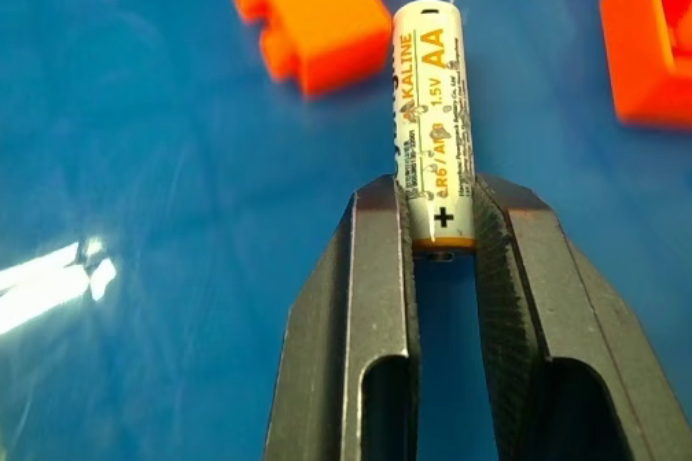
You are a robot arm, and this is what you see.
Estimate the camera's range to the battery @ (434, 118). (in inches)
4 in

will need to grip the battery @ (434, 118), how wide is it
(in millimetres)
14 mm

